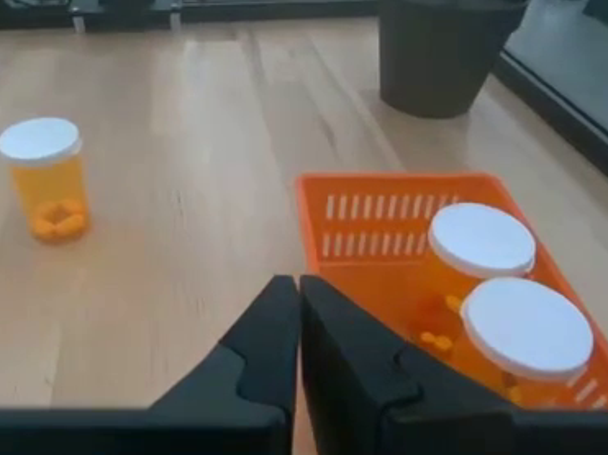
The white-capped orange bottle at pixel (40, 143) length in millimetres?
74
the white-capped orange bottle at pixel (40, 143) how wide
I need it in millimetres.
38
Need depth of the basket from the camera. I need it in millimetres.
304
